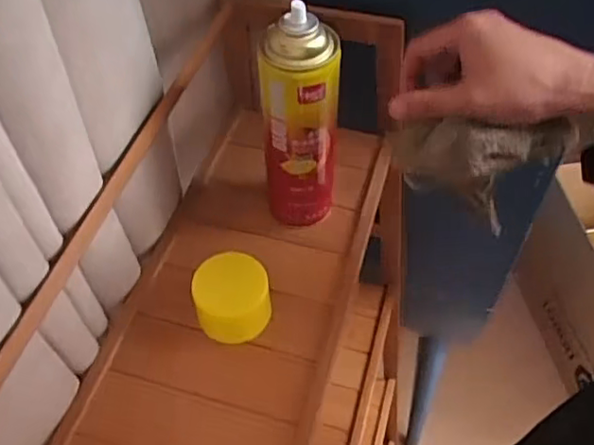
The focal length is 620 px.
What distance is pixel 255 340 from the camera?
1.917 feet

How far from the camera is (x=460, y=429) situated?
152.8cm

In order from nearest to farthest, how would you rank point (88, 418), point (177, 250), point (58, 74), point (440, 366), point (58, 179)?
point (58, 74) < point (58, 179) < point (88, 418) < point (177, 250) < point (440, 366)

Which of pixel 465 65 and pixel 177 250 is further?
pixel 177 250

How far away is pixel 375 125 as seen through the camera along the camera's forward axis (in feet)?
2.49

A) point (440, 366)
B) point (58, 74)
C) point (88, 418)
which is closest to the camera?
point (58, 74)

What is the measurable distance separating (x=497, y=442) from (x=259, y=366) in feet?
3.85

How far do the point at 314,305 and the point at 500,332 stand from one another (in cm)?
102.1

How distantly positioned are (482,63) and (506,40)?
0.03 metres

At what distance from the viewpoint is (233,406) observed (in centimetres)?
54.9

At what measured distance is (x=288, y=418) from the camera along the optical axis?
543 mm

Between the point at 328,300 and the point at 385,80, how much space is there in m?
0.26

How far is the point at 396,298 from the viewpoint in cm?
101.4

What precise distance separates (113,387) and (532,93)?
423mm

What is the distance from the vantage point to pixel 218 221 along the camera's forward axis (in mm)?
663

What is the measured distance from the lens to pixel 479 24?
45.7cm

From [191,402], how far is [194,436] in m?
0.03

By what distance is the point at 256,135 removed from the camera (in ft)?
2.42

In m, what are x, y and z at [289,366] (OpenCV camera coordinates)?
(-0.006, 0.130, 0.572)

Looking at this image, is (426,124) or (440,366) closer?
(426,124)

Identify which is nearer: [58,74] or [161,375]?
[58,74]

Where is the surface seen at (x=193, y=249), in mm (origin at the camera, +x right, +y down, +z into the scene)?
(-107, 28, 643)

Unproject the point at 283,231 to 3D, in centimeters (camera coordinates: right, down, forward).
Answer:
(-1.4, 0.8, 65.6)
